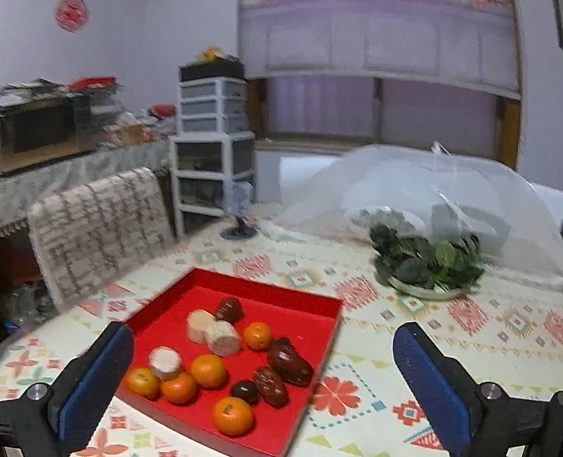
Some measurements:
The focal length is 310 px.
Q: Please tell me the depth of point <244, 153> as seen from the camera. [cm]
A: 167.3
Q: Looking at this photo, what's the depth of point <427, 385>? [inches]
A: 3.2
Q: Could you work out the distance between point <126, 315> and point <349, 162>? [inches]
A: 21.1
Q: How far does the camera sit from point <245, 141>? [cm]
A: 165.6
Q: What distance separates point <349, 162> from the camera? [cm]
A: 66.7
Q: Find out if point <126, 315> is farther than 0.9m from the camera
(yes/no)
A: no
